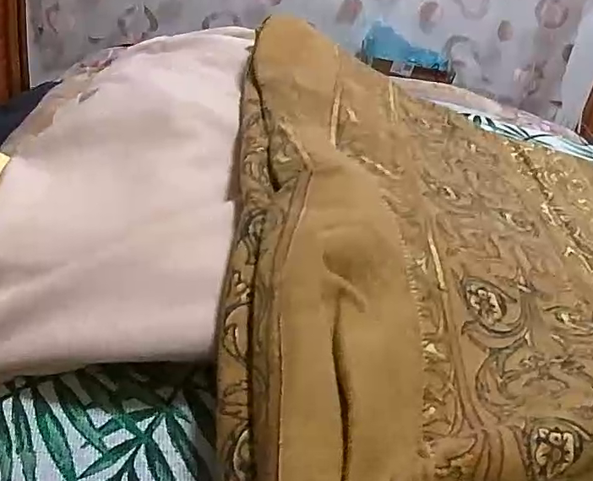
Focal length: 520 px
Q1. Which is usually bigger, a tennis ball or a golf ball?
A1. A tennis ball is usually bigger than a golf ball.

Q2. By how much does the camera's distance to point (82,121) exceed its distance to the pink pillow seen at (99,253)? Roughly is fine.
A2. 5 cm

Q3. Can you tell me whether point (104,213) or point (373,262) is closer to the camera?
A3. point (373,262)

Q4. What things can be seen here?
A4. There is a brown patterned cloth, a pale pink cloth or pillow, a white cloth with green leaves, something light blue at the back, and a patterned wall.

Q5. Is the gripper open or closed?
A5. The gripper can't be clearly seen in this photo, so there's no telling.

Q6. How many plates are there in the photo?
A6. None in view

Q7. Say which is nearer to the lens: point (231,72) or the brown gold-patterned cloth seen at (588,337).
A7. the brown gold-patterned cloth seen at (588,337)

